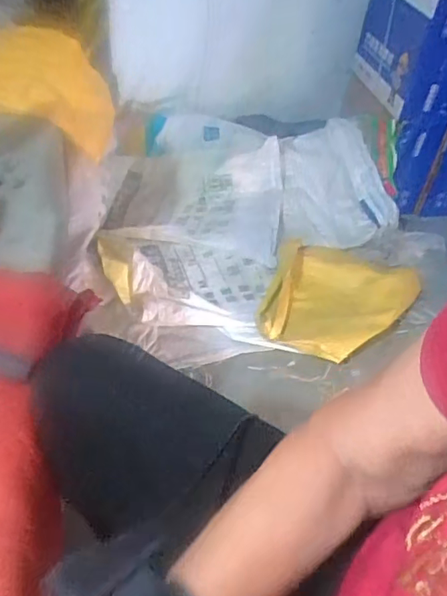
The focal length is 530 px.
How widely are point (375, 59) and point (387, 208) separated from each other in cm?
40.4

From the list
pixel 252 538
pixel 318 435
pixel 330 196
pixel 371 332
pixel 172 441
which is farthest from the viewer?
pixel 330 196

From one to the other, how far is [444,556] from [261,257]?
1.148 metres

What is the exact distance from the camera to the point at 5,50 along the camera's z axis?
1.037 m

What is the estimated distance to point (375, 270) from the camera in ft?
4.394

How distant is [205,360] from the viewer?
3.801ft

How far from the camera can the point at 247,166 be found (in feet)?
5.054

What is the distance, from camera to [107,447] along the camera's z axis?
17.77 inches

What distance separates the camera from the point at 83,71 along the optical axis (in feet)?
3.598

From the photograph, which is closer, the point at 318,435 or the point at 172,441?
the point at 318,435

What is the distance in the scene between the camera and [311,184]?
4.989 ft

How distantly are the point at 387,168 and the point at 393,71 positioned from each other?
0.260 meters

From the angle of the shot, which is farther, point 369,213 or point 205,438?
point 369,213

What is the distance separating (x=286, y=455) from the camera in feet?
1.119

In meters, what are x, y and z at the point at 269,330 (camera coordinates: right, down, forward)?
(0.101, 0.071, 1.166)

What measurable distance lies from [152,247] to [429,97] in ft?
2.778

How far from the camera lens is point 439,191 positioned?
1768mm

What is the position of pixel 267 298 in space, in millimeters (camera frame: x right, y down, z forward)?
(103, 1, 1233)

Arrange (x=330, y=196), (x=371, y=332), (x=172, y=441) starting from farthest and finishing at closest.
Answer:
(x=330, y=196) → (x=371, y=332) → (x=172, y=441)

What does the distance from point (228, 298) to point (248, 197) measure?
368 millimetres

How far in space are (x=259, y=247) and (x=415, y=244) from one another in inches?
17.86

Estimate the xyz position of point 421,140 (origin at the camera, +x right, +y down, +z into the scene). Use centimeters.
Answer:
(57.1, -45.3, 156.5)

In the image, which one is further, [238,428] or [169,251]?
[169,251]
